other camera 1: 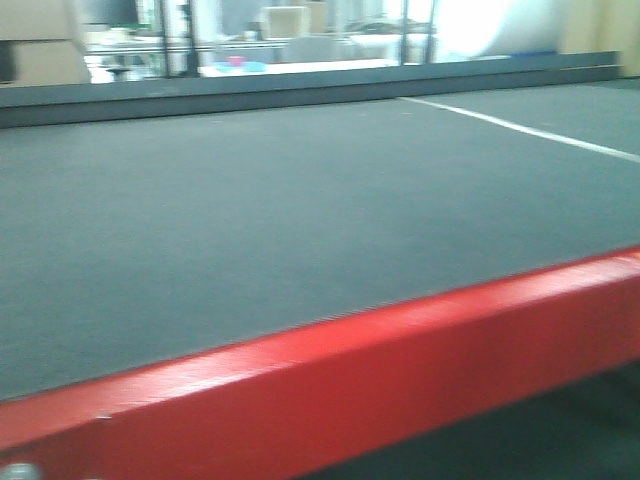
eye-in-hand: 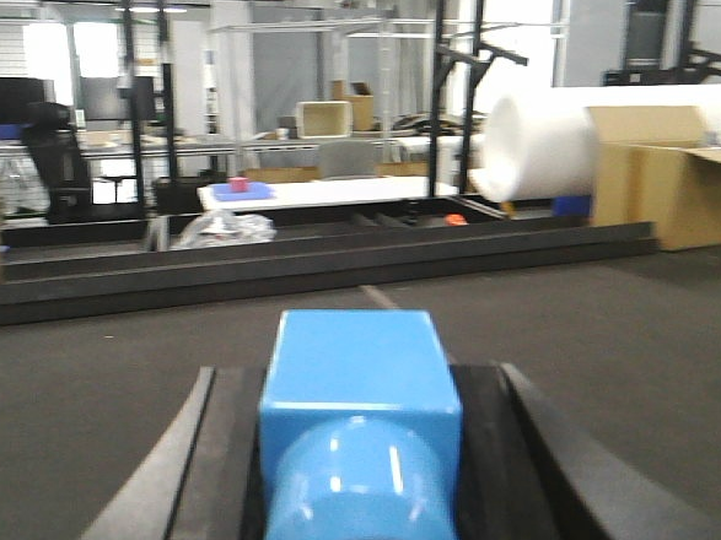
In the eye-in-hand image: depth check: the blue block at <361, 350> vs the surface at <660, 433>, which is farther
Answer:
surface at <660, 433>
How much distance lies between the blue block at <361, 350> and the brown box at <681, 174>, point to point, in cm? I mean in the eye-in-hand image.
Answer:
140.1
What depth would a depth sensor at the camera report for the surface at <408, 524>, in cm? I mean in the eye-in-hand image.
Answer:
7.7
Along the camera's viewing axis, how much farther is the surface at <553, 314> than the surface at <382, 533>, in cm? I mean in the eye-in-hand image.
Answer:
94.9
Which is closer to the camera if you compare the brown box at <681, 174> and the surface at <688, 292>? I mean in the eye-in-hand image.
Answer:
surface at <688, 292>
